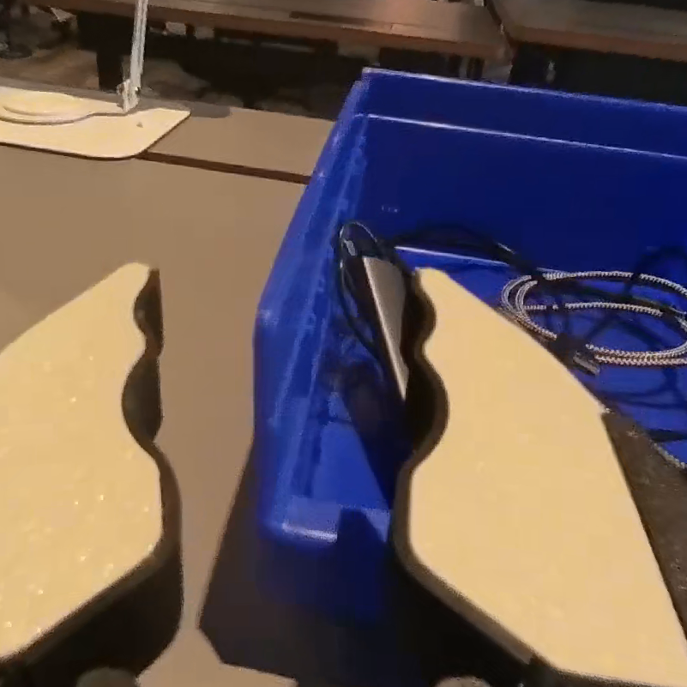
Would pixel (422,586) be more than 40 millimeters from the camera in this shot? Yes.
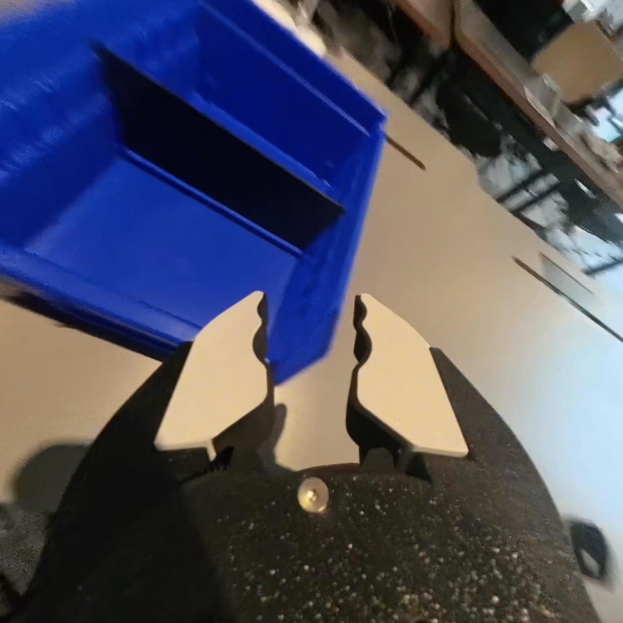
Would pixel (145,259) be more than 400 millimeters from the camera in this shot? No.
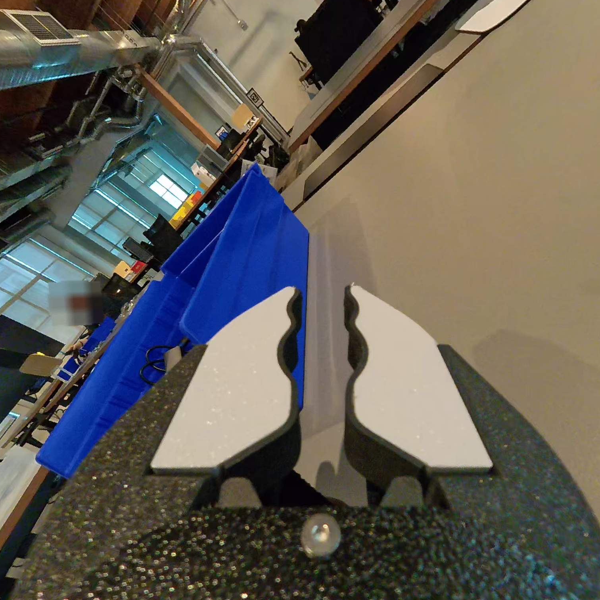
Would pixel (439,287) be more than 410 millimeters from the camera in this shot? No.
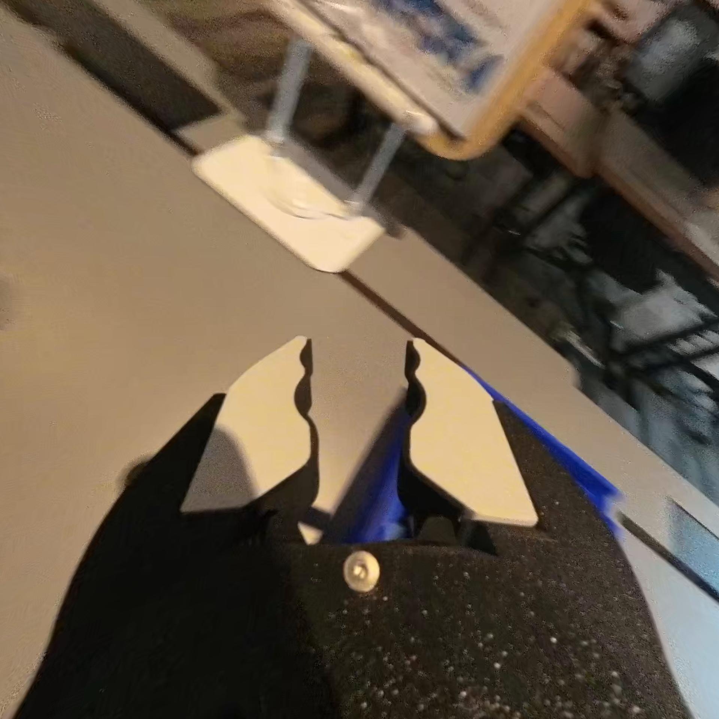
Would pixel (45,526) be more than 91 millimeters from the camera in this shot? Yes.
